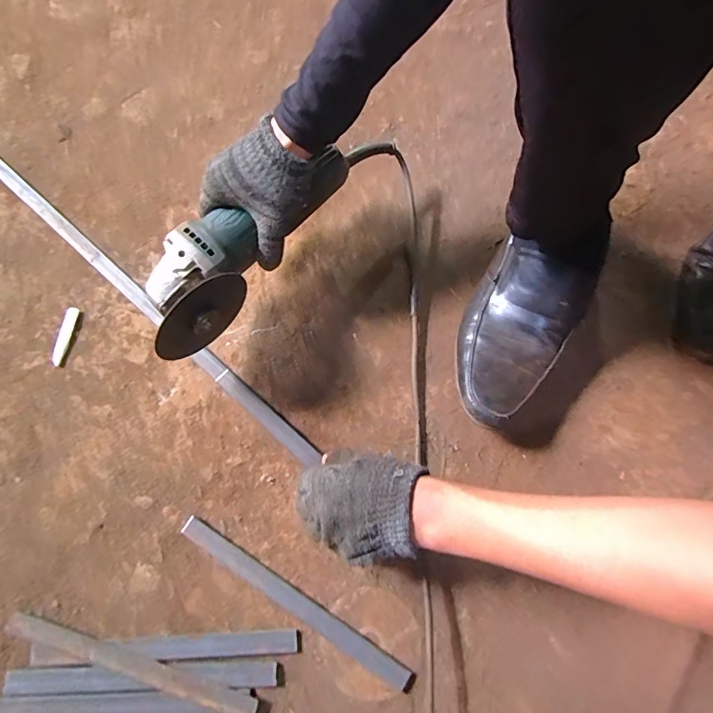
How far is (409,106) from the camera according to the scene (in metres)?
0.596

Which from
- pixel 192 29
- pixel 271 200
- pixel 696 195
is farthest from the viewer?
pixel 192 29

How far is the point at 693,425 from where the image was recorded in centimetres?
46.5

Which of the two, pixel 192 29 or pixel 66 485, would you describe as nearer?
pixel 66 485

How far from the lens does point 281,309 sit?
515 millimetres

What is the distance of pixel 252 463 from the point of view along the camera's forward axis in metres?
0.469

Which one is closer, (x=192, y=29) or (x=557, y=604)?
(x=557, y=604)

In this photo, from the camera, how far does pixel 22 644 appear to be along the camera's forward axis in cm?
42.3

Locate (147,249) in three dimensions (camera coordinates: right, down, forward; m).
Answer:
(-0.252, -0.129, 0.544)

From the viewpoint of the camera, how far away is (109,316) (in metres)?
0.517

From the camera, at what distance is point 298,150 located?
1.279ft

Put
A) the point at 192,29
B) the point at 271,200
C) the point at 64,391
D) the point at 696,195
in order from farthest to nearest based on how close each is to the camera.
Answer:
1. the point at 192,29
2. the point at 696,195
3. the point at 64,391
4. the point at 271,200

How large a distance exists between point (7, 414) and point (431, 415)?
1.500 ft

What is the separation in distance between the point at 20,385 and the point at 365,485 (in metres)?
0.406

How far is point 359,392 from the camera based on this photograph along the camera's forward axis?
48.8cm

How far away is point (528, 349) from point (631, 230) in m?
0.237

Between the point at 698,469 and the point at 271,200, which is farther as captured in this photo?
the point at 698,469

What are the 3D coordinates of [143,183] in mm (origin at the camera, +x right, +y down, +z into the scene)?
(-271, -220, 573)

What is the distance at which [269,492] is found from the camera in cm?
45.9

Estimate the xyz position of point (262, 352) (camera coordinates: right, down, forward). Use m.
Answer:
(-0.105, -0.004, 0.499)

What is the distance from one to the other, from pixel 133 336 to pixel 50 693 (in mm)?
345

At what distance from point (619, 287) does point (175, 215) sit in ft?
1.758

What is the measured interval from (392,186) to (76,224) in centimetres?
39.3
